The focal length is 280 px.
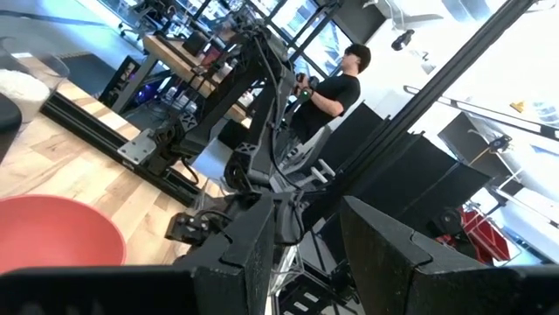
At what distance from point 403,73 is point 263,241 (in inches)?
168.20

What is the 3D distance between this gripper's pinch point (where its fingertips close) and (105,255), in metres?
0.375

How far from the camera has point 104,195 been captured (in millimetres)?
528

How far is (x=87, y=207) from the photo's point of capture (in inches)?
15.12

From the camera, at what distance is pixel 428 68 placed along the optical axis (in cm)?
374.7

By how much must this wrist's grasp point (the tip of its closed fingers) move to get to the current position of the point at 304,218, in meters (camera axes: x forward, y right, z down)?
(0.612, 0.046, 0.128)

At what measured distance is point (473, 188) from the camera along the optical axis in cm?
231.9

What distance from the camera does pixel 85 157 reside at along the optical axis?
0.571 metres

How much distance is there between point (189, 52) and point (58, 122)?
208.1 cm

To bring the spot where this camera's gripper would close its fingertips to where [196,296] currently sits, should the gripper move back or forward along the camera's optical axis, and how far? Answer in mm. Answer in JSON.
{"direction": "back", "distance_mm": 74}

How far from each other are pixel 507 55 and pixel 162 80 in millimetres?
3691

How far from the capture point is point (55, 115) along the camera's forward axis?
1.933 feet

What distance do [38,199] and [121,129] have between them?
43.4 cm

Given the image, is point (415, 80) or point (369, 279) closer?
point (369, 279)

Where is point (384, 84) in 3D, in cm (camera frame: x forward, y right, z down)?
(386.8, 140.6, -104.1)

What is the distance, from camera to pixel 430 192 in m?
2.557

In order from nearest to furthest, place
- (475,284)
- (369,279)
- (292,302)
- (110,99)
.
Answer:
1. (475,284)
2. (369,279)
3. (292,302)
4. (110,99)

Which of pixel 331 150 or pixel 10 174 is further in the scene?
pixel 331 150

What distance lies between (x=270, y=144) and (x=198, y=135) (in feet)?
0.632

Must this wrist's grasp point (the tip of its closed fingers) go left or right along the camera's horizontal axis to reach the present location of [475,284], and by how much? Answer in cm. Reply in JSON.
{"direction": "right", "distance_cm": 1.9}

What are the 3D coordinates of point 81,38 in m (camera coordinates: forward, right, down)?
(3.216, -2.304, -1.395)

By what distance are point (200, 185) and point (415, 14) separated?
4048 millimetres

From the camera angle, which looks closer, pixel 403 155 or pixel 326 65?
pixel 403 155

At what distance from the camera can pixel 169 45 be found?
7.210ft

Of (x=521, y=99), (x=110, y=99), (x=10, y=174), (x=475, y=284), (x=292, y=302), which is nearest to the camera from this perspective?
(x=475, y=284)

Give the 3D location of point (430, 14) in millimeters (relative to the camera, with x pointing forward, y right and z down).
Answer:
(3600, 1901, -1873)

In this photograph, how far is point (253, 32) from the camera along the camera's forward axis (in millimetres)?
525
